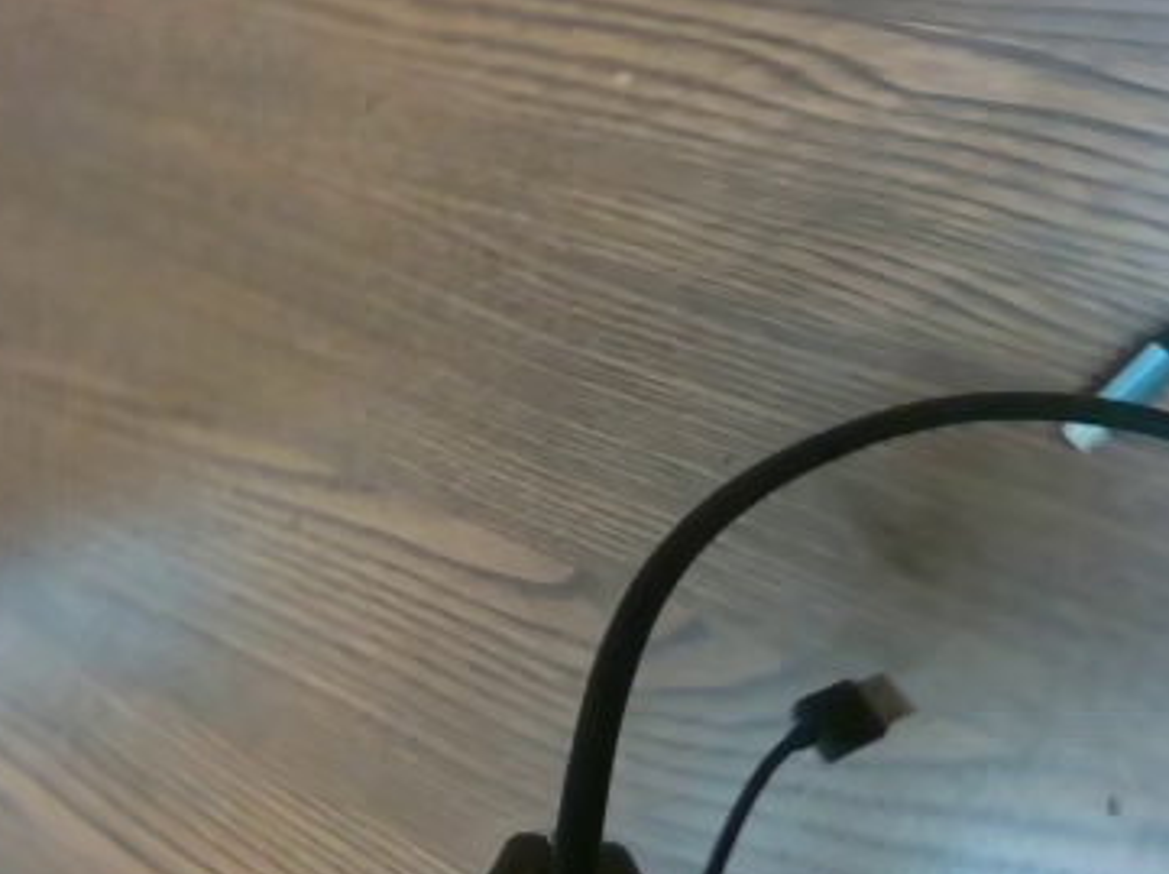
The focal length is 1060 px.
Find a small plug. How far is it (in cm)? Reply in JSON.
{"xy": [850, 710], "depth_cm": 29.0}
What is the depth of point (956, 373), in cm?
26.3
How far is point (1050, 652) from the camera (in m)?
0.265
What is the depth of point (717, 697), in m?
0.308
